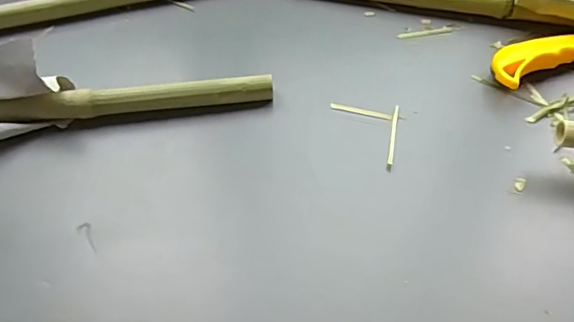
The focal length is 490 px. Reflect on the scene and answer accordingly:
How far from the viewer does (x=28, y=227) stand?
0.319 meters

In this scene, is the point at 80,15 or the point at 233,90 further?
the point at 80,15

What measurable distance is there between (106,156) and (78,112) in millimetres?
43

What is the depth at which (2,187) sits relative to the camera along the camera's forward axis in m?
0.336

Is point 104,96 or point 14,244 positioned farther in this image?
point 104,96

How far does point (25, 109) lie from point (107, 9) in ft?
0.470

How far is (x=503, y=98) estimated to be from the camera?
14.81 inches

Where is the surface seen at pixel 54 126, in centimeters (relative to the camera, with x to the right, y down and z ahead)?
(-16.7, -2.5, 35.6)

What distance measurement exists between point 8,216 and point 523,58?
1.253 feet

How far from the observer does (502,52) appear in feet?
1.266

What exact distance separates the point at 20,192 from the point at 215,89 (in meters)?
0.149

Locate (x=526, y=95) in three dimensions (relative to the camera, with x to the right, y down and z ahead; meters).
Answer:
(0.183, -0.050, 0.377)

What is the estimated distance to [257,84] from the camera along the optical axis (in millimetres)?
363

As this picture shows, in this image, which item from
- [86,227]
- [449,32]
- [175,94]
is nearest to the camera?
[86,227]

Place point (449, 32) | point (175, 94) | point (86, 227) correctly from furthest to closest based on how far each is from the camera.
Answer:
point (449, 32) → point (175, 94) → point (86, 227)

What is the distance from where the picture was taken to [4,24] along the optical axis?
425mm

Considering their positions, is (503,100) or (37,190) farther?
(503,100)

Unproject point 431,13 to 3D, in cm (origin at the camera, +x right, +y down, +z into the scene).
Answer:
(12.9, -13.3, 44.3)

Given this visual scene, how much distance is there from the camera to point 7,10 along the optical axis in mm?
421

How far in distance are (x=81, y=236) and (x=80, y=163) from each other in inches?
2.19

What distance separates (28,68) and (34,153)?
0.194ft

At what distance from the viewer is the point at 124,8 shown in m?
0.452

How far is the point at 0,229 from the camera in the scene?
321 millimetres
